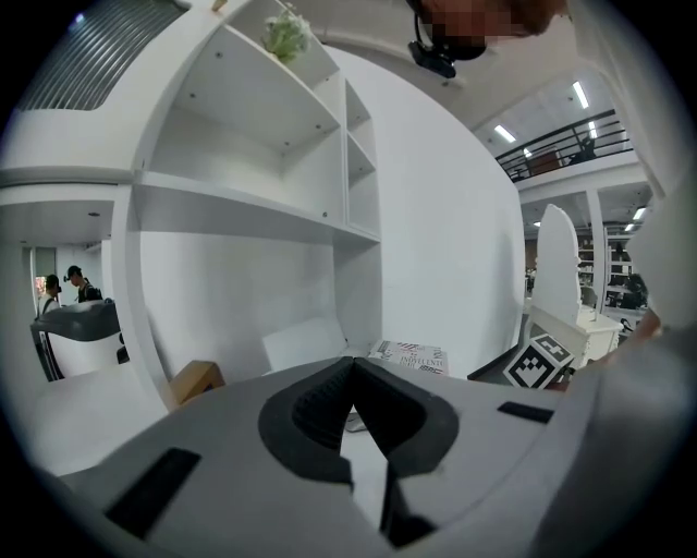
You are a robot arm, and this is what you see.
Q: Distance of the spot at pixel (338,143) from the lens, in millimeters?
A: About 382 mm.
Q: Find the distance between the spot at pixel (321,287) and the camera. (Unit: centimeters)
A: About 86.1 cm.
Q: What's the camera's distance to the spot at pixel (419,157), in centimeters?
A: About 87.3 cm.
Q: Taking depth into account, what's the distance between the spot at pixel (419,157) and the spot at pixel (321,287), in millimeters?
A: About 1015 mm.
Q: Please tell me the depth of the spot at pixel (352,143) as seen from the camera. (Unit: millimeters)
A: About 452 mm.
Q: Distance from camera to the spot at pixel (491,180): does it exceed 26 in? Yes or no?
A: Yes.
